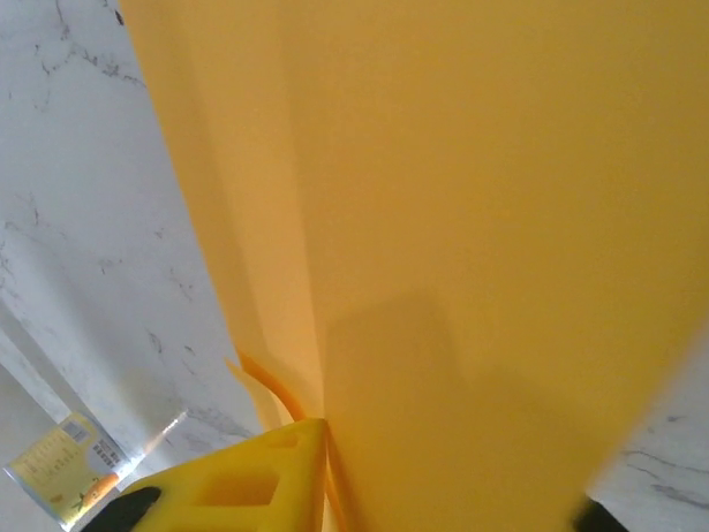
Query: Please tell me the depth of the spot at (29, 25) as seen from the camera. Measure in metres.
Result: approximately 0.113 metres
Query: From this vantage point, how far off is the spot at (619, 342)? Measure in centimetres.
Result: approximately 7.0 centimetres
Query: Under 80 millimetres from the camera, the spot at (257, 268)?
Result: no
